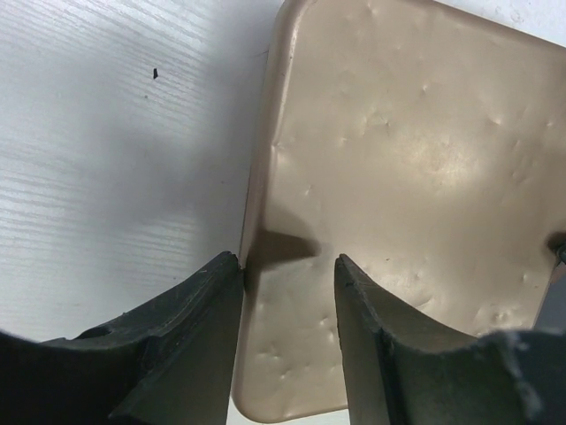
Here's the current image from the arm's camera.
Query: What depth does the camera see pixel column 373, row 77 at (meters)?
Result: 0.14 m
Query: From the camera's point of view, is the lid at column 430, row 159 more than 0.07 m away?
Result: yep
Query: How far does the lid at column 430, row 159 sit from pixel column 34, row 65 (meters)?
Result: 0.16 m
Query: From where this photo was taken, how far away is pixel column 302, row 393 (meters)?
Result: 0.17 m
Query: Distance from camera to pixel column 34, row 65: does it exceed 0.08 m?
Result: yep
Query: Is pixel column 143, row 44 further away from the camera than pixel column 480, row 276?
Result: nope
